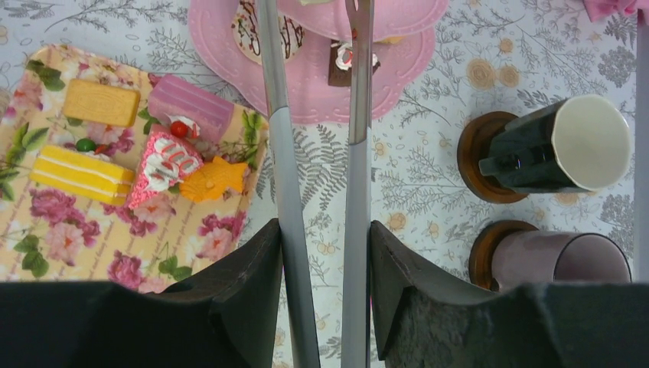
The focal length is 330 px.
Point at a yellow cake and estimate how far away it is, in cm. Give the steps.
Pixel: (66, 169)
Edges: (76, 194), (88, 155)
Apparent span = √((88 - 76)² + (194 - 155)²) = 41 px
True span ≈ 3.3 cm
Depth = focal length × true span / apparent span = 330 × 3.3 / 41 = 26.6 cm
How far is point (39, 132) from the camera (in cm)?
28.9
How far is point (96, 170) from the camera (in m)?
0.270
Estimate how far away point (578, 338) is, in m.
0.031
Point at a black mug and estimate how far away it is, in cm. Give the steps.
Pixel: (559, 151)
Edges: (544, 108), (565, 192)
Apparent span = √((565 - 544)² + (192 - 108)²) = 87 px
True span ≈ 7.5 cm
Depth = focal length × true span / apparent span = 330 × 7.5 / 87 = 28.4 cm
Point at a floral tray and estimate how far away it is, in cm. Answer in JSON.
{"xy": [73, 238], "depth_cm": 28.7}
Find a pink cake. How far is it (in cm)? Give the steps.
Pixel: (177, 99)
Edges: (152, 91), (227, 127)
Apparent span = √((227 - 152)² + (127 - 91)²) = 83 px
True span ≈ 6.7 cm
Depth = focal length × true span / apparent span = 330 × 6.7 / 83 = 26.6 cm
